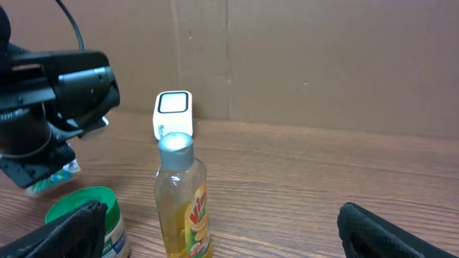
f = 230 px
- Side of the bottle cap @ (176, 142) with respect to the end effector: left or right?
Options: left | right
- left
- How much reach is still needed along the approach axis to get level with the bottle cap @ (176, 142)?
Options: 356 millimetres | 110 millimetres | 61 millimetres | 198 millimetres
- 110 millimetres
